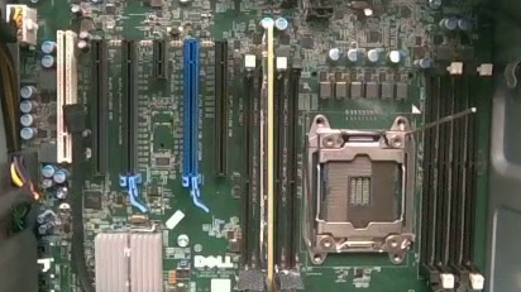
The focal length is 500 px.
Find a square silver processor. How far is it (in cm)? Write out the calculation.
Position in the image: (361, 185)
Opposite edges: (359, 130), (359, 252)
Size in pixels = 252 - 130 = 122 px
Real size ≈ 8.3 cm
Distance = focal length × real size / size in pixels = 500 × 8.3 / 122 = 34.0 cm
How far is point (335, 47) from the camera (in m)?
0.338
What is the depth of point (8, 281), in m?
0.274
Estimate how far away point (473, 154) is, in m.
0.343
